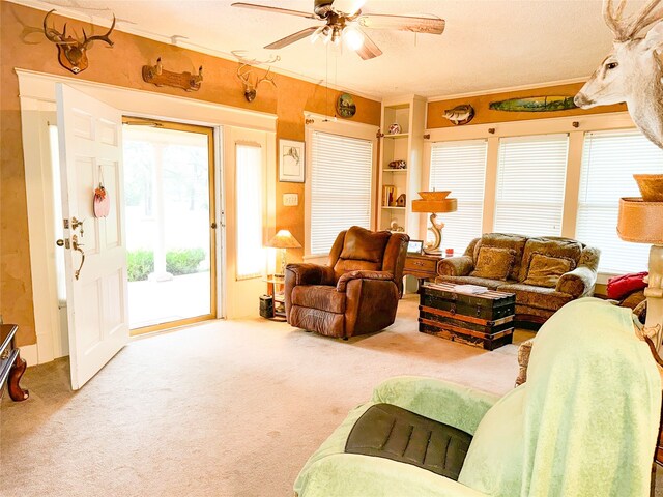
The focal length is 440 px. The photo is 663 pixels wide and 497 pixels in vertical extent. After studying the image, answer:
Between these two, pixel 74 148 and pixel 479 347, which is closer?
pixel 74 148

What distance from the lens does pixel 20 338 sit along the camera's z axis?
3.28 metres

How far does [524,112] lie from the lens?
5.23 m

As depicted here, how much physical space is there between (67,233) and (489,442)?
8.97ft

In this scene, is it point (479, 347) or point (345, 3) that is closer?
point (345, 3)

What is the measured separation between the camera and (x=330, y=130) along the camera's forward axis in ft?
17.9

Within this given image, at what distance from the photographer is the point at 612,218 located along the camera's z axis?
187 inches

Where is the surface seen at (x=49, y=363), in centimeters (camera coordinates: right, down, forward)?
(-219, 89, 337)

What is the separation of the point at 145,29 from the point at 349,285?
9.09ft

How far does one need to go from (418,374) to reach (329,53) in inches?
119

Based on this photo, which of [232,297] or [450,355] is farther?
[232,297]

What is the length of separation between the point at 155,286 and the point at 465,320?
4.53m

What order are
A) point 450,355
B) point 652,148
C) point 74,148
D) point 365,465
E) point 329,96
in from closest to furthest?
point 365,465
point 74,148
point 450,355
point 652,148
point 329,96

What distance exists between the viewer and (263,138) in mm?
4738

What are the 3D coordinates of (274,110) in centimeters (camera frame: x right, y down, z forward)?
(-64, -153, 481)

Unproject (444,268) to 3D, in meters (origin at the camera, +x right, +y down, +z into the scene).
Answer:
(1.29, 0.23, 4.93)

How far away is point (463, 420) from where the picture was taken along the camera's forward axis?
167 cm

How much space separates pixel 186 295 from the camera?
585cm

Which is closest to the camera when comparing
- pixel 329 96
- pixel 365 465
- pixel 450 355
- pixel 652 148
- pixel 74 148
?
pixel 365 465

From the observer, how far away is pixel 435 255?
5449mm

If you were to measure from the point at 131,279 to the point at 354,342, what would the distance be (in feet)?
14.1

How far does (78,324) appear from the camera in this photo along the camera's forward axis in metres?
2.88

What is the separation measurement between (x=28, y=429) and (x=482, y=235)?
4.76 meters
